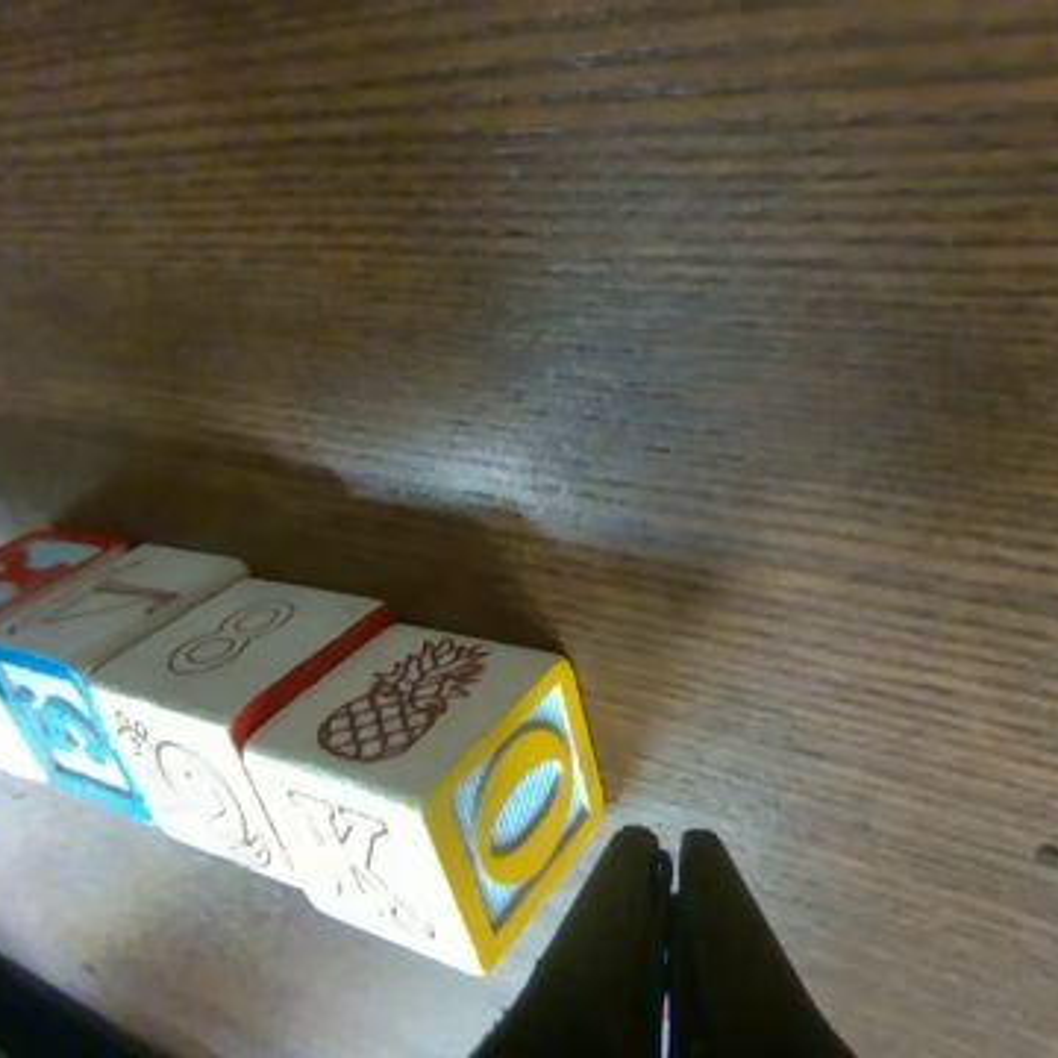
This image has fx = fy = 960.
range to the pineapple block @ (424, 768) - 4.3 in
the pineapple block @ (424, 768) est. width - 1.6 in
